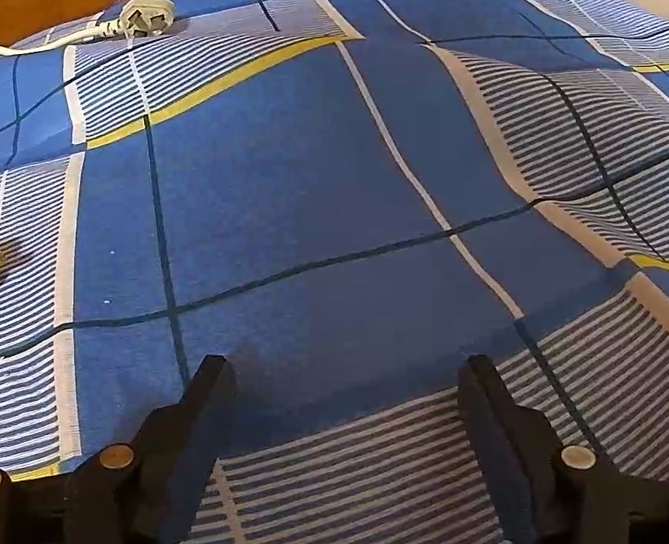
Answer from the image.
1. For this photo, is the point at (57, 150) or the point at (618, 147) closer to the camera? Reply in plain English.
Between the point at (57, 150) and the point at (618, 147), the one that comes first in depth is the point at (618, 147).
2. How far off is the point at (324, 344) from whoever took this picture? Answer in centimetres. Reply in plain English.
From where the picture was taken, the point at (324, 344) is about 13.1 cm away.
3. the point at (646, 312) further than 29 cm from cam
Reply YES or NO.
NO
